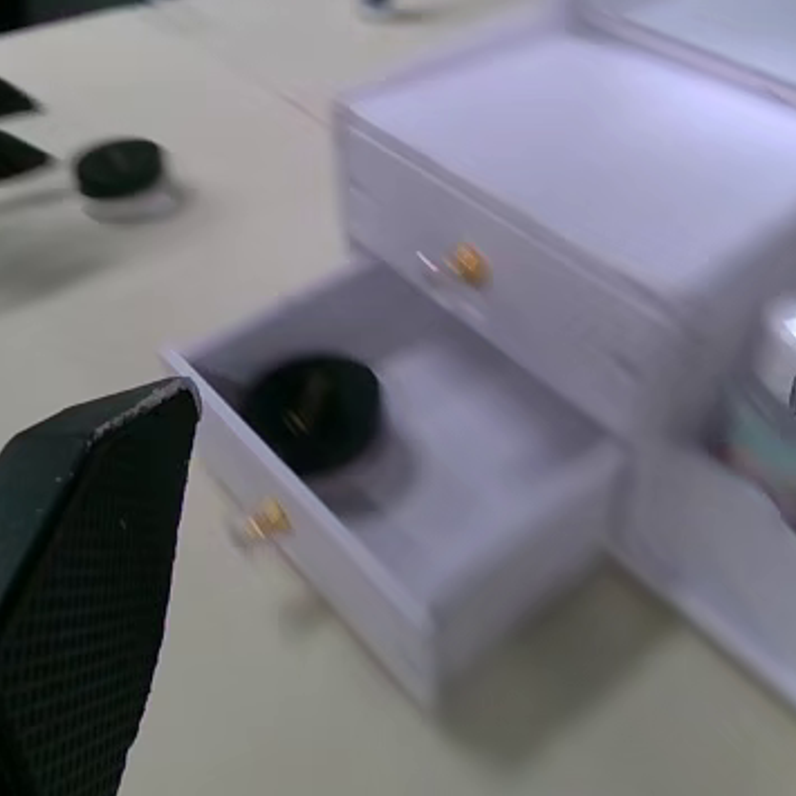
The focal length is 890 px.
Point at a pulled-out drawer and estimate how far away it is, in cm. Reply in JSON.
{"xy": [474, 510], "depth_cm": 33.3}
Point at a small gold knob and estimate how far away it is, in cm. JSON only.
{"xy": [469, 265], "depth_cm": 30.7}
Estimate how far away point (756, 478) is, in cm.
26.9
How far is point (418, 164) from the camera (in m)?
0.315
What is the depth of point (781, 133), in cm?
32.0
